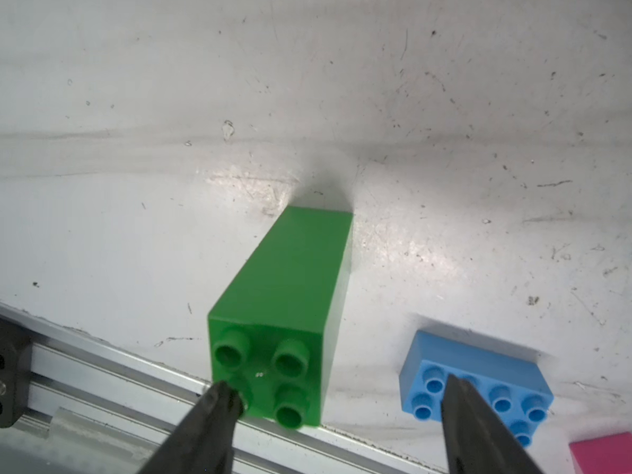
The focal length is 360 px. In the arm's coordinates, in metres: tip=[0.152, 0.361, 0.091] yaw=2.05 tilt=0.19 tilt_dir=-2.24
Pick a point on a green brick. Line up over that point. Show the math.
Green brick: pixel (276, 313)
Going straight down, the gripper lands at: (357, 258)
Error right in the picture ≈ -0.019 m
Error up in the picture ≈ 0.020 m, ignoring height (the point only appears below the landing spot because of the viewpoint)
Picture right, in the arm's axes = (cos(yaw), sin(yaw)) = (cos(2.05), sin(2.05)) = (-0.461, 0.887)
Picture up, in the arm's axes = (-sin(yaw), cos(yaw)) = (-0.887, -0.461)
Move = error right × picture right + error up × picture up = -0.019 × (-0.461, 0.887) + 0.020 × (-0.887, -0.461) = (-0.009, -0.026) m
New position = tip + move = (0.152, 0.361) + (-0.009, -0.026) = (0.143, 0.335) m
Length of the move = √((-0.009)² + (-0.026)²) = 0.028 m
Lined up to begin with (within 0.02 m)? 0.028 ≥ 0.02, so no
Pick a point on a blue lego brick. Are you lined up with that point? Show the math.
Blue lego brick: pixel (509, 382)
Going straight down, the gripper lands at: (357, 258)
Error right in the picture ≈ 0.072 m
Error up in the picture ≈ -0.048 m
Picture right, in the arm's axes = (cos(yaw), sin(yaw)) = (cos(2.05), sin(2.05)) = (-0.461, 0.887)
Picture up, in the arm's axes = (-sin(yaw), cos(yaw)) = (-0.887, -0.461)
Move = error right × picture right + error up × picture up = 0.072 × (-0.461, 0.887) + (-0.048) × (-0.887, -0.461) = (0.009, 0.086) m
New position = tip + move = (0.152, 0.361) + (0.009, 0.086) = (0.161, 0.447) m
Length of the move = √(0.009² + 0.086²) = 0.086 m
Lined up (within 0.02 m)? 0.086 ≥ 0.02, so no
